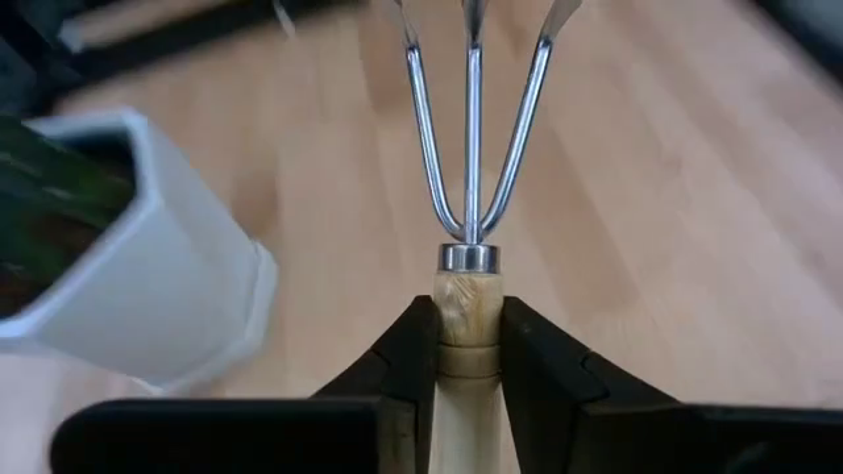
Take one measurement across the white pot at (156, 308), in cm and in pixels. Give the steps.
Real size ≈ 13.1 cm
Edge pixels: (127, 373), (163, 135)
Size in the image = √((163 - 127)² + (373 - 135)²) = 241 px
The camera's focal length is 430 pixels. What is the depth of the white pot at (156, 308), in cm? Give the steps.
Depth = focal length × real size / size in the image = 430 × 13.1 / 241 = 23.4 cm
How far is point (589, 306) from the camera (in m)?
0.27
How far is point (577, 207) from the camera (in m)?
0.30
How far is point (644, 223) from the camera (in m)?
0.28
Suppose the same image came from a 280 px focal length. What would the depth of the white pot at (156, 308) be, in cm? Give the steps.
Depth = focal length × real size / size in the image = 280 × 13.1 / 241 = 15.2 cm
